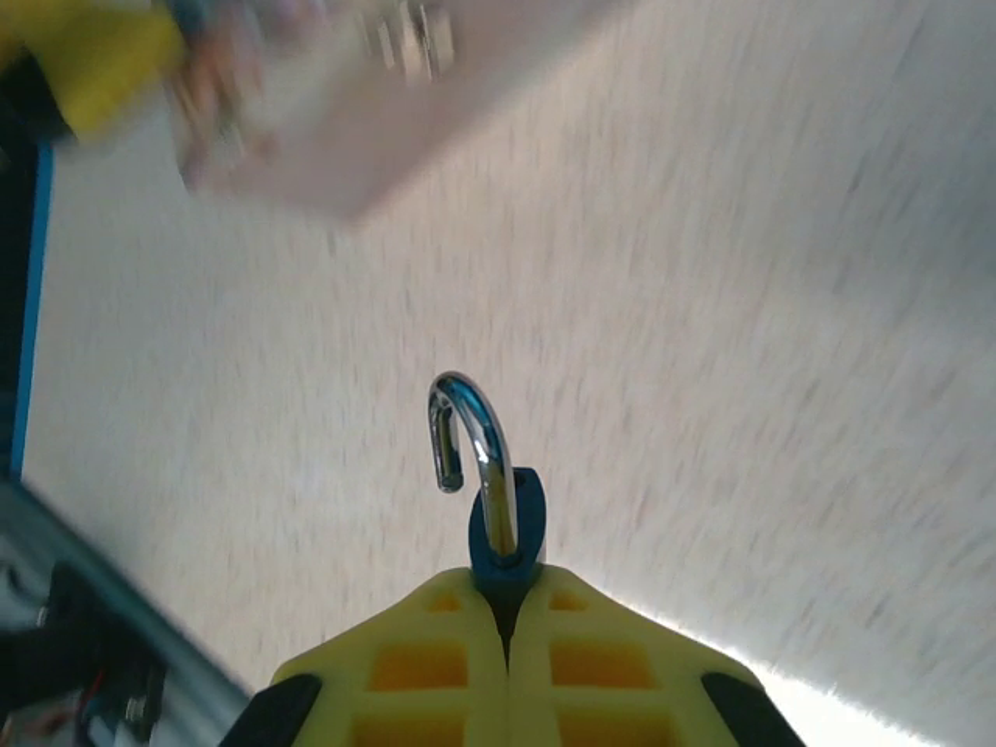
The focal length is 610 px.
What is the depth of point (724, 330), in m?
0.210
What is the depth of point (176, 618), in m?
0.432
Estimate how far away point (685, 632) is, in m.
0.215
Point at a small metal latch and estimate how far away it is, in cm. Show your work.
Position in the image: (410, 38)
Edges: (370, 46), (452, 37)
Size in the image = √((452 − 370)² + (46 − 37)²) = 82 px
Physical size ≈ 3.1 cm
Distance = focal length × physical size / size in the image = 610 × 3.1 / 82 = 23.1 cm
